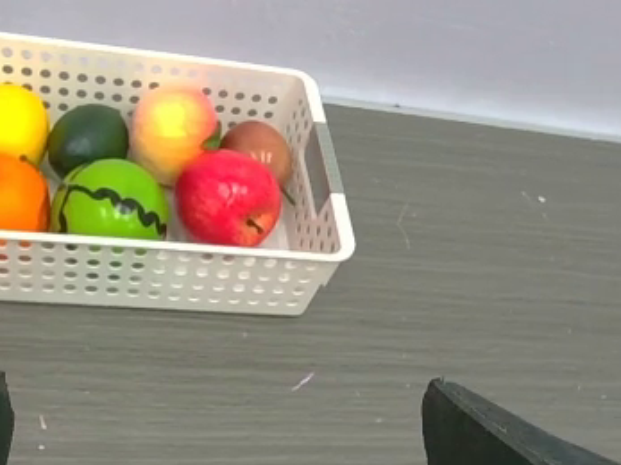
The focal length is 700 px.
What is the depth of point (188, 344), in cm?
51.4
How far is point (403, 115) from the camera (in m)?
0.728
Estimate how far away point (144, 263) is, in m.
0.469
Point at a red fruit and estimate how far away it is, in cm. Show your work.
Pixel: (228, 192)
Edges: (176, 198), (280, 198)
Size in pixels = 280 - 176 = 104 px
True size ~ 7.8 cm
Depth = focal length * true size / size in pixels = 700 * 7.8 / 104 = 52.5 cm
